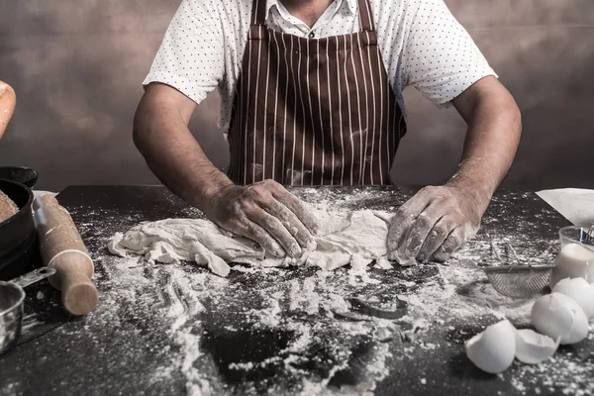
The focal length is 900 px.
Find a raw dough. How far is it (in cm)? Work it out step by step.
Pixel: (227, 247)
Edge pixels: (108, 246), (385, 240)
Size in pixels = √((385 − 108)² + (246 − 240)²) = 277 px
Physical size ≈ 32.5 cm
Depth = focal length × physical size ÷ size in pixels = 900 × 32.5 ÷ 277 = 105.6 cm
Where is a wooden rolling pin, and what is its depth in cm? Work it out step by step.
Pixel: (65, 255)
Edge pixels: (43, 195), (86, 313)
Size in pixels = √((86 − 43)² + (313 − 195)²) = 126 px
Physical size ≈ 13.0 cm
Depth = focal length × physical size ÷ size in pixels = 900 × 13.0 ÷ 126 = 92.9 cm
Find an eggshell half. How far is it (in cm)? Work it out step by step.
Pixel: (559, 318)
Edge pixels: (534, 304), (587, 334)
Size in pixels = √((587 − 534)² + (334 − 304)²) = 61 px
Physical size ≈ 5.7 cm
Depth = focal length × physical size ÷ size in pixels = 900 × 5.7 ÷ 61 = 84.1 cm
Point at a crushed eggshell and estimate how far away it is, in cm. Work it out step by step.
Pixel: (493, 347)
Edge pixels: (476, 365), (513, 326)
Size in pixels = √((513 − 476)² + (365 − 326)²) = 54 px
Physical size ≈ 4.8 cm
Depth = focal length × physical size ÷ size in pixels = 900 × 4.8 ÷ 54 = 80.0 cm
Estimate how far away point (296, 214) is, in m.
1.072
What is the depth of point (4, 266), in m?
0.920
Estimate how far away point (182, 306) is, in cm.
91.9
